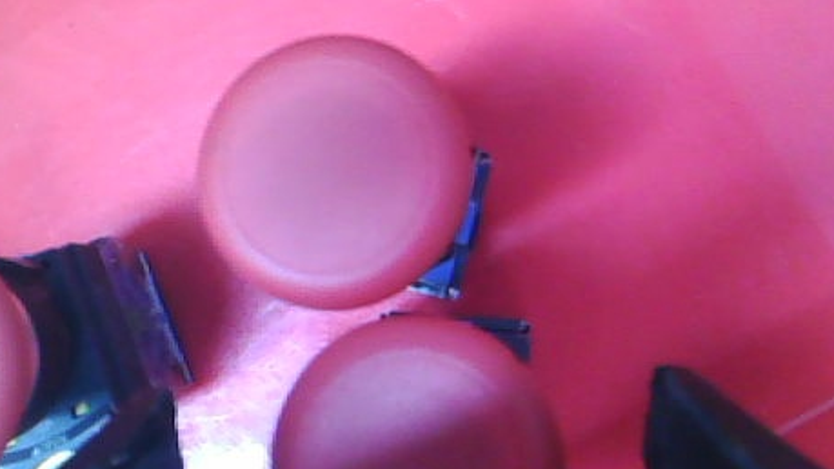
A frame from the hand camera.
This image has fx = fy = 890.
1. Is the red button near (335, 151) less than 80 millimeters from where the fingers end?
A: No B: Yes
B: Yes
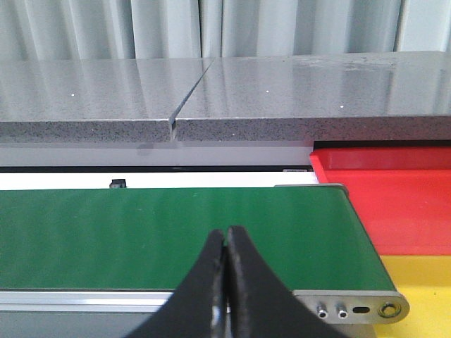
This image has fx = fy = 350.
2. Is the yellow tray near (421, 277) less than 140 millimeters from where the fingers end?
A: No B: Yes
A: No
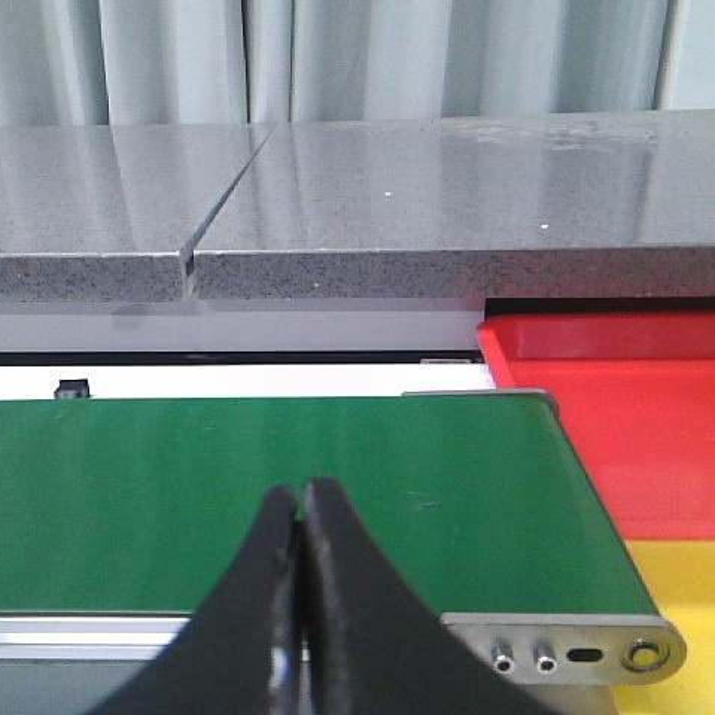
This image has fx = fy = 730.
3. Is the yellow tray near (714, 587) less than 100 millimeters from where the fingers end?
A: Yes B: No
B: No
